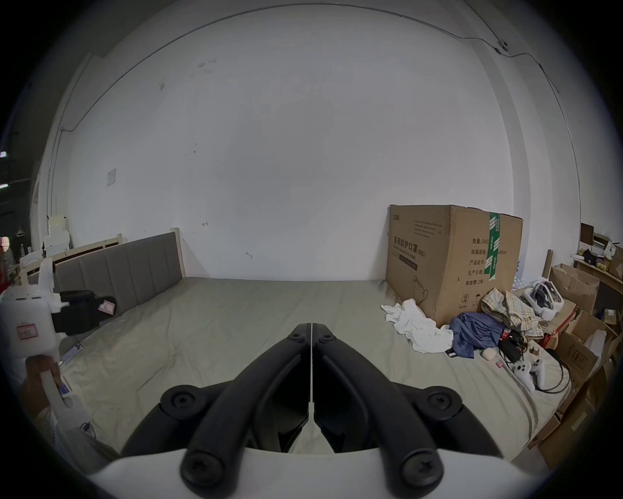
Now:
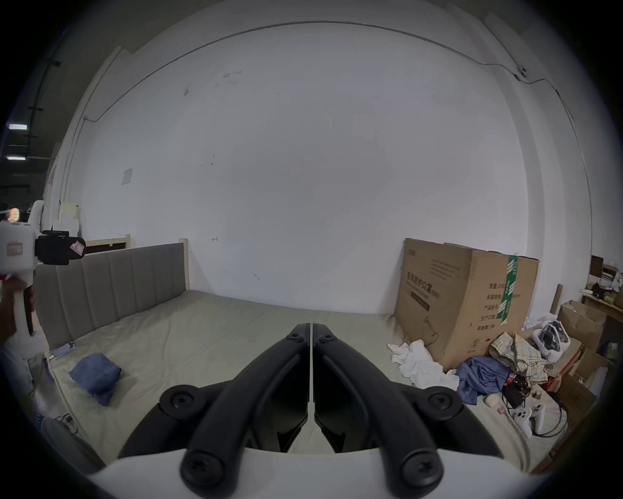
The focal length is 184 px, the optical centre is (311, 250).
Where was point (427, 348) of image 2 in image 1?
[419, 305]
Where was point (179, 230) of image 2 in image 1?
[169, 220]
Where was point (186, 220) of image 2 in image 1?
[175, 209]
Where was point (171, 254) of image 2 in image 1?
[164, 245]
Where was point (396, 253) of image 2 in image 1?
[382, 219]
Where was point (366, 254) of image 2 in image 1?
[352, 222]
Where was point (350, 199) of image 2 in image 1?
[332, 171]
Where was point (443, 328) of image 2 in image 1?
[431, 284]
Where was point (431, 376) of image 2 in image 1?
[425, 330]
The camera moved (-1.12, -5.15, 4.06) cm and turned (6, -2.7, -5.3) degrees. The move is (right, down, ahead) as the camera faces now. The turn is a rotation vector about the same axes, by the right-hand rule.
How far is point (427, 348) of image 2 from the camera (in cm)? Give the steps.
Same point in image 1: (419, 305)
Lens distortion: too large to triangulate
Depth by eye ≈ 61.5 cm
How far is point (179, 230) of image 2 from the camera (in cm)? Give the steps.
Same point in image 1: (169, 220)
Lens distortion: too large to triangulate
Depth by eye ≈ 120.6 cm
